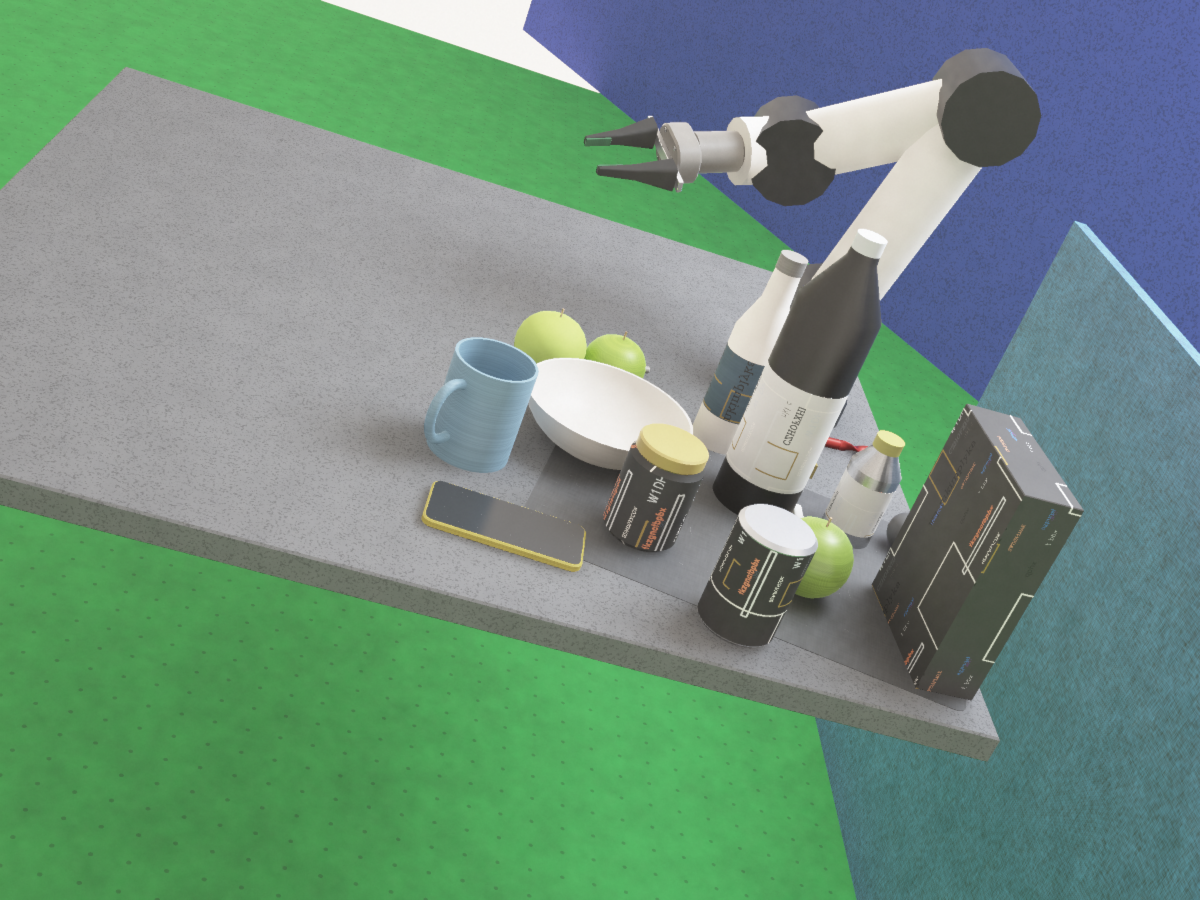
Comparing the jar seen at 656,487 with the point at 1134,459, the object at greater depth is the point at 1134,459.
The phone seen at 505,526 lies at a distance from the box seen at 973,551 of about 0.42 m.
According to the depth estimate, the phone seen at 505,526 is 1.30 m from the camera.
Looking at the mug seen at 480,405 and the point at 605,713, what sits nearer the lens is the mug seen at 480,405.
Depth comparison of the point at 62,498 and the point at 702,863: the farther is the point at 702,863.
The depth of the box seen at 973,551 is 1.27 m.
